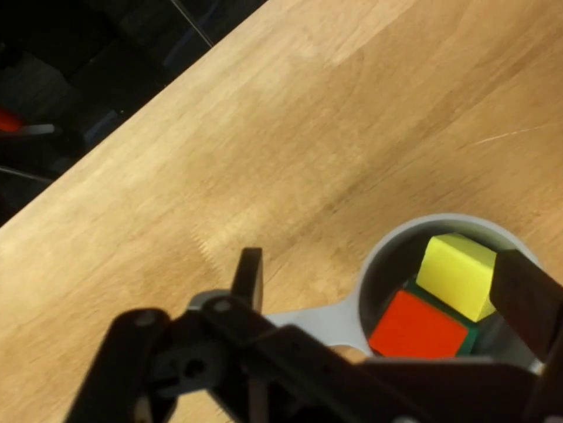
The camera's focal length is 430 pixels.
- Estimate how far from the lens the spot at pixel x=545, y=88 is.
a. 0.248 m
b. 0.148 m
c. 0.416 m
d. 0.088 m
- a.
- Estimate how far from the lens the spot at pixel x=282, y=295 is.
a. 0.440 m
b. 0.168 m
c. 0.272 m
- c.
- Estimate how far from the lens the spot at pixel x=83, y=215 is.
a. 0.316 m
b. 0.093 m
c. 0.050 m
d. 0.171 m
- a.
